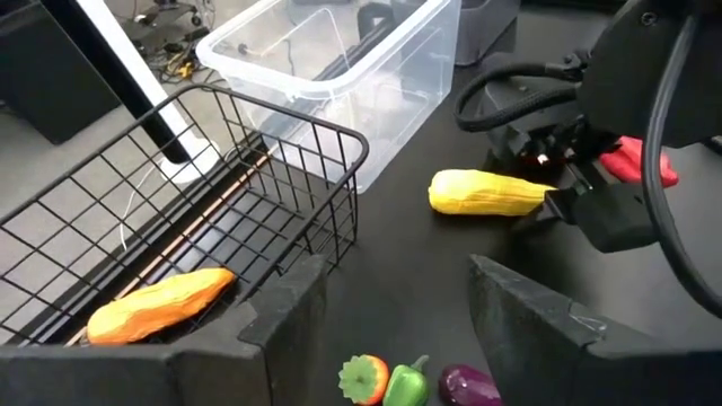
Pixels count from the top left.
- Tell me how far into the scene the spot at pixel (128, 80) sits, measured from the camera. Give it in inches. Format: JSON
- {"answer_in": 55.1}
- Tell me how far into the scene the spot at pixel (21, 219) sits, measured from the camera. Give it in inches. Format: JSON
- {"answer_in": 69.1}
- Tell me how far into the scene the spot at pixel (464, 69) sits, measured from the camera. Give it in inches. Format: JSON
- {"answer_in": 20.1}
